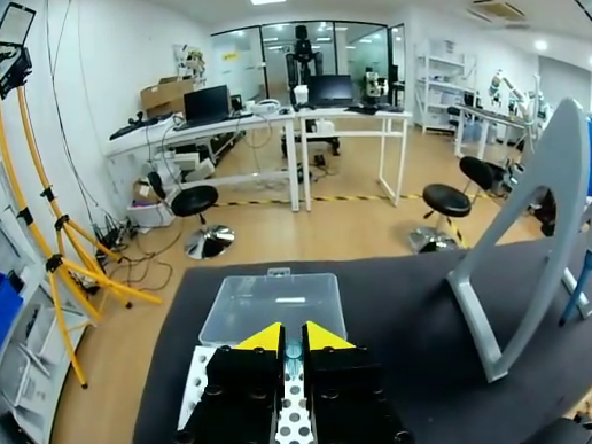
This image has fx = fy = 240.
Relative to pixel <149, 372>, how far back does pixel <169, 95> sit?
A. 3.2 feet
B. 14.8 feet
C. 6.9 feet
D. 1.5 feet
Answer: C.
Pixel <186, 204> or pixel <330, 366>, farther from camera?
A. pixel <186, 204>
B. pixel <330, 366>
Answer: A.
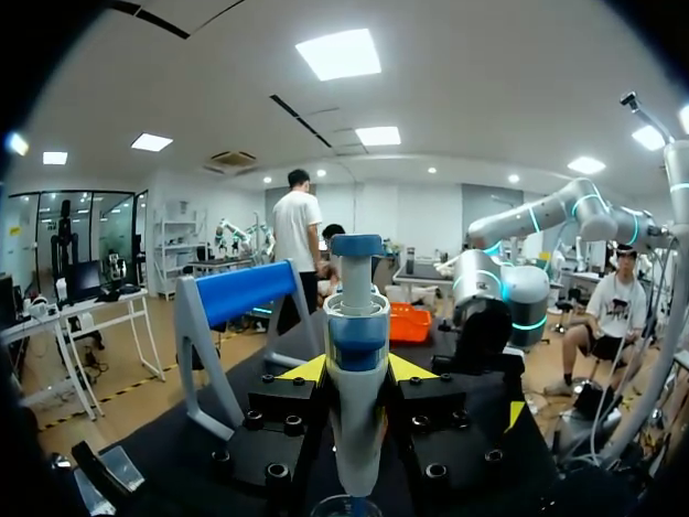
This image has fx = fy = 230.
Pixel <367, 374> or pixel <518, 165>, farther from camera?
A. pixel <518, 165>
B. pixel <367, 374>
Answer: A.
